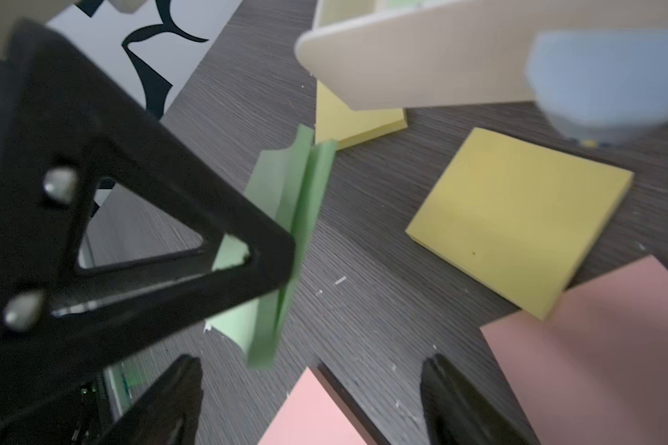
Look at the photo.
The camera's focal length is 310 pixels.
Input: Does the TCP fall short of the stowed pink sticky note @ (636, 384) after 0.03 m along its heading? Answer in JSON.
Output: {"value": false}
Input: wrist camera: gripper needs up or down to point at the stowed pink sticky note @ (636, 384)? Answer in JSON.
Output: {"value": "down"}
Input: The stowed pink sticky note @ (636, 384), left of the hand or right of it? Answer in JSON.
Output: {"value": "right"}
